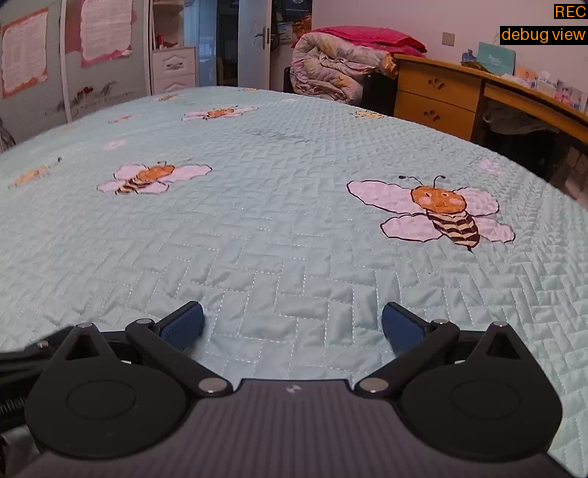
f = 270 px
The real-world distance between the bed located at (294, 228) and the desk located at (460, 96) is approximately 115.9 cm.
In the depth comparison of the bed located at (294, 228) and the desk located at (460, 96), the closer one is the bed.
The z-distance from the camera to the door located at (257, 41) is 208.0 cm.
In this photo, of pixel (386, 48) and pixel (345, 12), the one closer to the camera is pixel (386, 48).
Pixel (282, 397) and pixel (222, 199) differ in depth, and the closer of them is pixel (282, 397).
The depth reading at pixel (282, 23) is 201.1 cm.
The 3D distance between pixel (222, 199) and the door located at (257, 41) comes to 263.8 cm.
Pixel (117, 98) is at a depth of 157.0 cm.
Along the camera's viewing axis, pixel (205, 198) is 23.8 cm out.
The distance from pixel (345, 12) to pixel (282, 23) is 73.6 cm.
